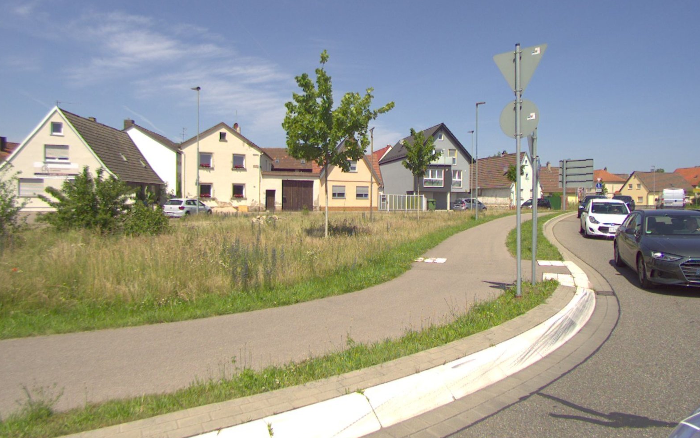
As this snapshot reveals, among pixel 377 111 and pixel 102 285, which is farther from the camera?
pixel 377 111

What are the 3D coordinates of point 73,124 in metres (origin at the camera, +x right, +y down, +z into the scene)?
(-22.86, -7.51, 35.73)

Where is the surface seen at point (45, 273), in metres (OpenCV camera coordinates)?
(-4.81, 0.83, 6.88)

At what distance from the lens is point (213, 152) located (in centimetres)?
4026

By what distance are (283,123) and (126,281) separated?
9.74m

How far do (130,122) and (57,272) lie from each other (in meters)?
47.4

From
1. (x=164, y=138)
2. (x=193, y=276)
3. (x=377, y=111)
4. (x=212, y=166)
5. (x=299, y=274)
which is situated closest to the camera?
(x=193, y=276)

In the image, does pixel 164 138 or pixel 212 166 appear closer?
pixel 212 166

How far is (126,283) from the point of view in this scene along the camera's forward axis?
6980mm

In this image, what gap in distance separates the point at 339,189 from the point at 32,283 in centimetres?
4064

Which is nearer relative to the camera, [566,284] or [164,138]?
[566,284]

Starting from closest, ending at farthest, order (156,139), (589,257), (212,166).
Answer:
(589,257)
(212,166)
(156,139)

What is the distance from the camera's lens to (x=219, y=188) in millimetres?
40642

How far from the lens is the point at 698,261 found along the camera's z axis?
783 cm

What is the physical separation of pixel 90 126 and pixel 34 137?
5768mm

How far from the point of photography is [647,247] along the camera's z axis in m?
8.46

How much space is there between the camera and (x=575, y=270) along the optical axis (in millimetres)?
10190

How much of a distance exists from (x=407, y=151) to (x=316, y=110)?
42.2 ft

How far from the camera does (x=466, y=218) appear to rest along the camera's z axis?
29.3 m

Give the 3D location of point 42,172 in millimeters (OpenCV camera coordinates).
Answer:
(-24336, -3559, 34241)

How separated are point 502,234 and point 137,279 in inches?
677

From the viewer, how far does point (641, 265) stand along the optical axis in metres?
9.00

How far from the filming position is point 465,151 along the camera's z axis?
190 feet
